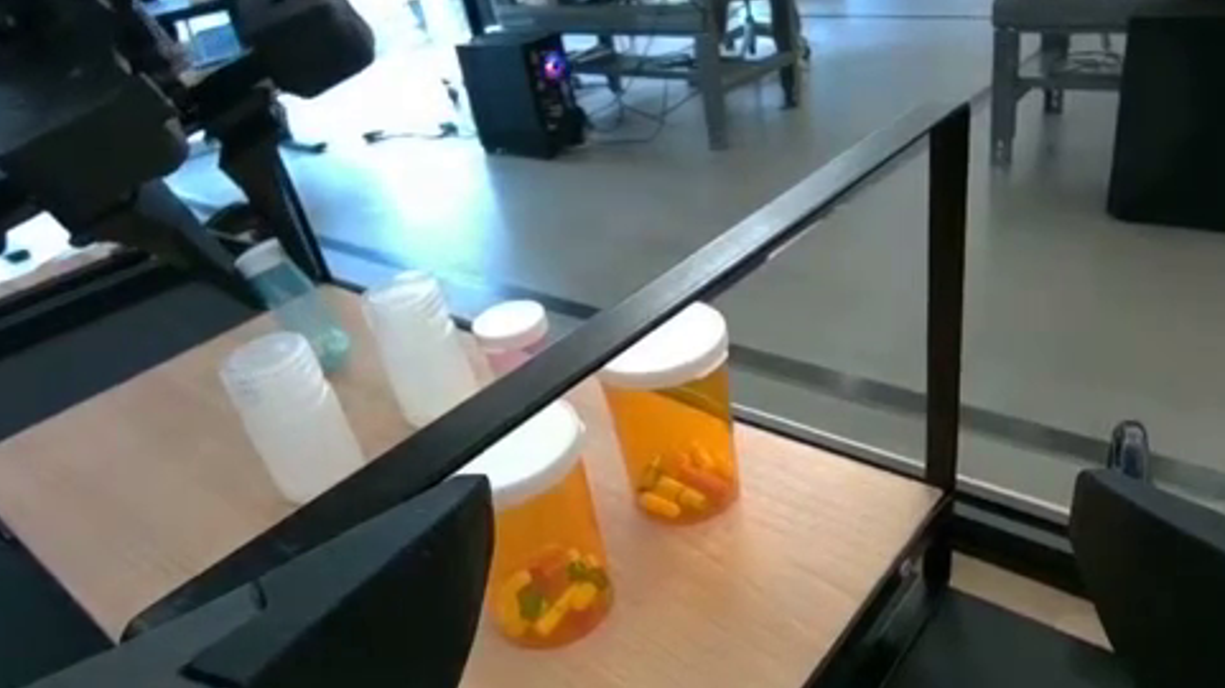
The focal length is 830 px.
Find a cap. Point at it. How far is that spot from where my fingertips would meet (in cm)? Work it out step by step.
Where the fingertips would meet: at (802, 525), depth ≈ 10.9 cm
Cap: at (681, 352), depth ≈ 25.9 cm
Forward = object depth − fingertip depth = 25.9 − 10.9 = 15.0 cm
Right of the fingertips ≈ -2.3 cm
Down from the fingertips ≈ -2.8 cm
Distance = √(forward² + right² + down²) = √(15.0² + (-2.3)² + (-2.8)²) = 15.4 cm
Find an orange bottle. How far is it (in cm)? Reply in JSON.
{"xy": [551, 594], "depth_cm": 24.7}
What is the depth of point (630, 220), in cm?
288.6
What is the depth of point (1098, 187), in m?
2.783
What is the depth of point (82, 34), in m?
0.283
